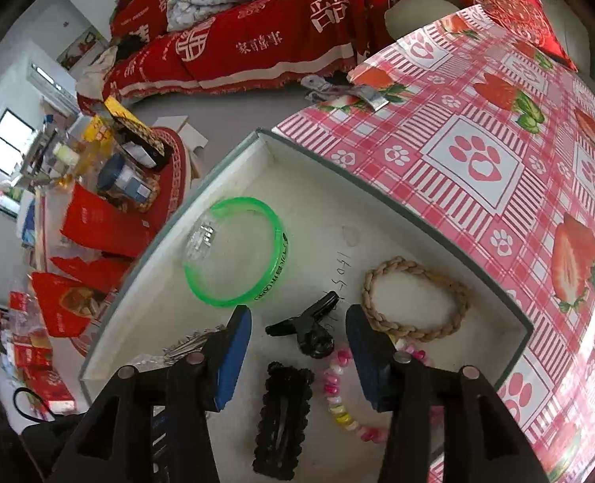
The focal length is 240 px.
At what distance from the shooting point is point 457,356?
0.338 feet

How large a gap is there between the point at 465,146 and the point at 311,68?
0.866 meters

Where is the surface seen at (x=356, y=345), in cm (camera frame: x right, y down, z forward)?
(2.4, 4.2, 9.0)

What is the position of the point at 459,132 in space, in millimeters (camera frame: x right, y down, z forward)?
(131, -90, 151)

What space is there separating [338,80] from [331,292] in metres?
1.003

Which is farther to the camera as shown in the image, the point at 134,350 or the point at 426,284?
the point at 134,350

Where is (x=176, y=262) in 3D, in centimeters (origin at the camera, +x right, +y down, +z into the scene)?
(-9.4, 1.6, 17.2)

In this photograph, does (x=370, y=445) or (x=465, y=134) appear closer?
(x=370, y=445)

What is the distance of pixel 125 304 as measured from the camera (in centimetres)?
15.2

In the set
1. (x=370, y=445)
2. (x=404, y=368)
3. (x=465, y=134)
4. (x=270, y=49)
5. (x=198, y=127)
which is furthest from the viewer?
(x=198, y=127)

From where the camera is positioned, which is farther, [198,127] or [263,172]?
[198,127]

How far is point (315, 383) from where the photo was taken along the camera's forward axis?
0.119 metres

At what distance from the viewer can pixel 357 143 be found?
6.86 inches

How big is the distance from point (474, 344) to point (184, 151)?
663 mm

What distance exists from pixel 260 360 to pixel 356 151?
6.25 inches

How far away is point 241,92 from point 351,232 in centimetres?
125.1

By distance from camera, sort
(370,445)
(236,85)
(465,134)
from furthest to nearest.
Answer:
(236,85) → (465,134) → (370,445)

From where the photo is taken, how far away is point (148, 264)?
0.153m

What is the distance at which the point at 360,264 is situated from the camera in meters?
0.136

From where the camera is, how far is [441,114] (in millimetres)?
161

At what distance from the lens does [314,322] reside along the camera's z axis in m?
0.118

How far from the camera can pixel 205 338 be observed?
0.470 feet

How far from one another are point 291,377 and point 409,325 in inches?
2.78
